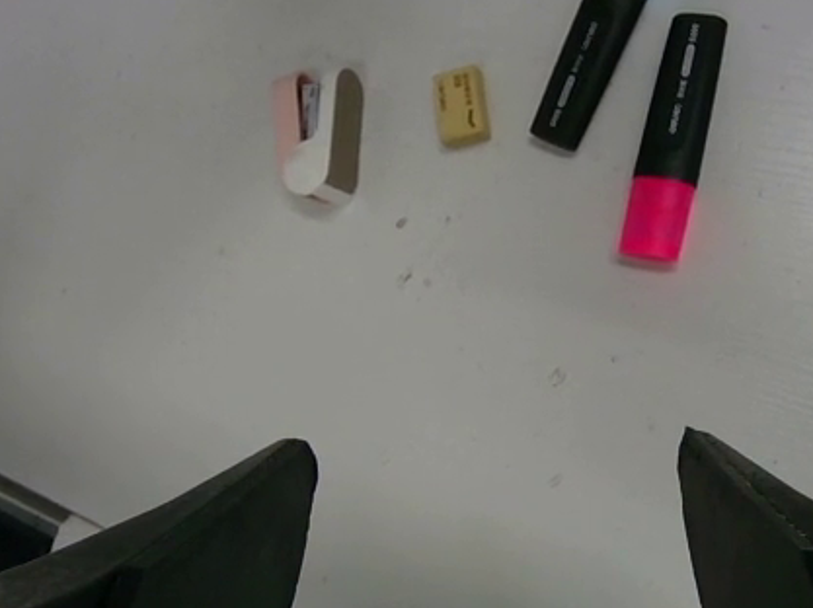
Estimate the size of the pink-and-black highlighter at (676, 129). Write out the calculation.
Real size ≈ 10.4 cm
Edge pixels: (648, 259), (701, 15)
Apparent size = sqrt((701 - 648)^2 + (259 - 15)^2) = 250 px
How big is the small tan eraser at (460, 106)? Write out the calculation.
Real size ≈ 3.5 cm
Edge pixels: (455, 70), (466, 145)
Apparent size = sqrt((466 - 455)^2 + (145 - 70)^2) = 76 px
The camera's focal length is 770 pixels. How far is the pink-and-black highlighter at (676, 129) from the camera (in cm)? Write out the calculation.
Depth = focal length * real size / apparent size = 770 * 10.4 / 250 = 32.0 cm
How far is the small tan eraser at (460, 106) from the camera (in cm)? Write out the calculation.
Depth = focal length * real size / apparent size = 770 * 3.5 / 76 = 35.5 cm
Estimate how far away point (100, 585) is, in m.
0.08
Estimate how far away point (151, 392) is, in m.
0.42
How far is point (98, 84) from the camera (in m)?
0.44
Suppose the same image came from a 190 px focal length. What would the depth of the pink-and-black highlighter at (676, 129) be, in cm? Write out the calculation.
Depth = focal length * real size / apparent size = 190 * 10.4 / 250 = 7.9 cm
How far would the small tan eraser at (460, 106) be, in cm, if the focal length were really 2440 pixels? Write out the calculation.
Depth = focal length * real size / apparent size = 2440 * 3.5 / 76 = 112.4 cm
